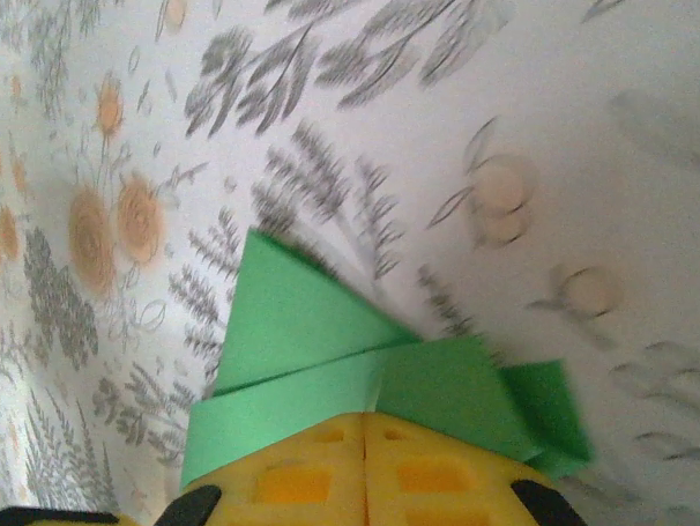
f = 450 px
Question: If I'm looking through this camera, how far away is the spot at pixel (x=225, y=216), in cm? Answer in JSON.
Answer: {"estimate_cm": 11.6}

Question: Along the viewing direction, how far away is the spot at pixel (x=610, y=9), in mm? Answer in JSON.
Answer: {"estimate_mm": 57}

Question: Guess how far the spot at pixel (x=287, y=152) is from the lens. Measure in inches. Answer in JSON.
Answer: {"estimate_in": 3.9}

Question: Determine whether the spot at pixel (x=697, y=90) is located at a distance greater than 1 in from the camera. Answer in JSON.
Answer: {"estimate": true}

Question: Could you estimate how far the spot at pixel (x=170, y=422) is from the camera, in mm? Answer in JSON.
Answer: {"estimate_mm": 153}

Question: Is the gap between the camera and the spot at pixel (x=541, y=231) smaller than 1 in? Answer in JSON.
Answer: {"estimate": false}

